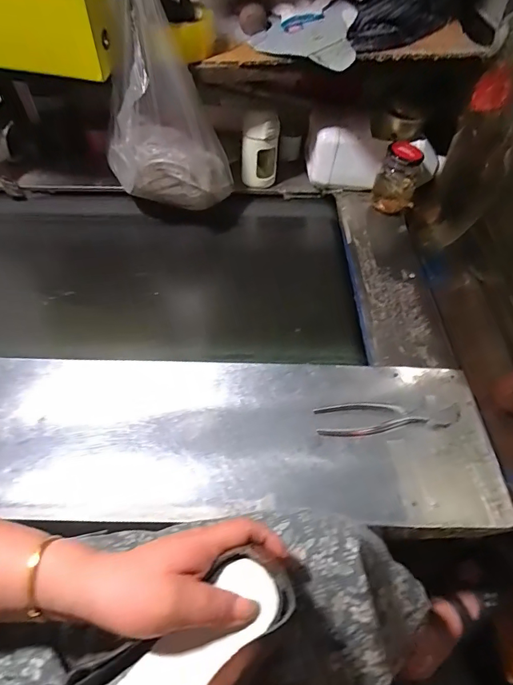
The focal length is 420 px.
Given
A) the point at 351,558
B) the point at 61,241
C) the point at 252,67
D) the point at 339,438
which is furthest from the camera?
the point at 61,241

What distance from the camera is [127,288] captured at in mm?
775

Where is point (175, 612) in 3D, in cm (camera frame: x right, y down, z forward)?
(-5.2, 17.2, 26.7)

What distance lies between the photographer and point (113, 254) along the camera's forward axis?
2.748ft

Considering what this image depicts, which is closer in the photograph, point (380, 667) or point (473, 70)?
point (380, 667)

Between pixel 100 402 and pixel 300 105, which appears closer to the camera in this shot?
pixel 100 402

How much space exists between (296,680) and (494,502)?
0.31 metres

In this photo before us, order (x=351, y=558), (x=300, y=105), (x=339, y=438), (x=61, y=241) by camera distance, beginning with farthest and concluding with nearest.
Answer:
(x=300, y=105) → (x=61, y=241) → (x=339, y=438) → (x=351, y=558)

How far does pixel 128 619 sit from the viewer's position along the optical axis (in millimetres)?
266

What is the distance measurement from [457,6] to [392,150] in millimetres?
276

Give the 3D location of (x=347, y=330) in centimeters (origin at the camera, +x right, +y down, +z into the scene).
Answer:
(15.2, -2.0, 70.5)

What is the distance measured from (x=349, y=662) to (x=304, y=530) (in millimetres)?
119

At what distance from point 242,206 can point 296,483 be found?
0.62 meters

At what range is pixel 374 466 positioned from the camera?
534 mm

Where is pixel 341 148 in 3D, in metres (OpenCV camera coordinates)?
(0.178, -0.407, 0.881)

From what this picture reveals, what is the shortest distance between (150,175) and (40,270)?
31.8cm

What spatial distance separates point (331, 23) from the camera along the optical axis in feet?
2.35

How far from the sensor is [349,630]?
364 millimetres

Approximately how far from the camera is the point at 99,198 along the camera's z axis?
933 millimetres

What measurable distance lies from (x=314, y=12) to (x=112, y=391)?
748 millimetres

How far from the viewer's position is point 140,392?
1.918ft

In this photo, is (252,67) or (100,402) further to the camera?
(252,67)

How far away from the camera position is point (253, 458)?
1.768 ft
